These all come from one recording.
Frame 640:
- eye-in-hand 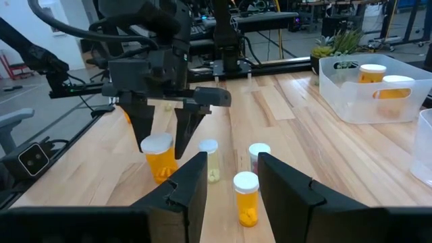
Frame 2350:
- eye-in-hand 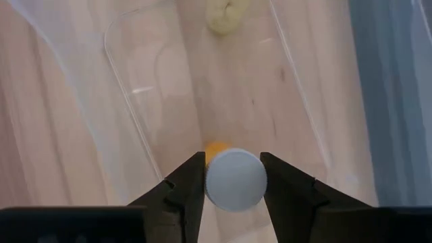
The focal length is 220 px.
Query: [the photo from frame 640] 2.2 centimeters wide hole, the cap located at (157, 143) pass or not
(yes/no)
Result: No
